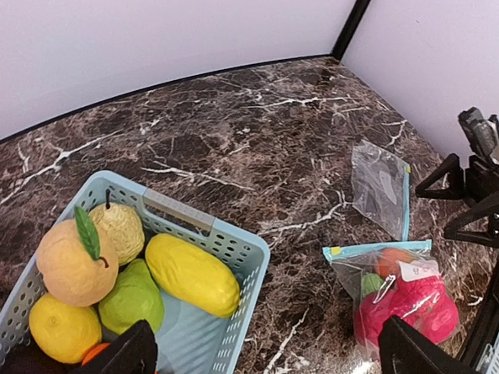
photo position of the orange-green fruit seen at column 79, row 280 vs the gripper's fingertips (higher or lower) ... higher
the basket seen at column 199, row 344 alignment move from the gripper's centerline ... 7.3 cm left, 18.9 cm down
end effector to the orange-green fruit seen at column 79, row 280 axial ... 7.7 cm
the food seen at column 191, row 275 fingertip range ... 20.0 cm
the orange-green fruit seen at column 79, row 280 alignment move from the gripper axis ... 14.6 cm left, 5.8 cm down
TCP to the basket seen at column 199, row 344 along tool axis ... 12.2 cm
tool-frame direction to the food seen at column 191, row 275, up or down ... down
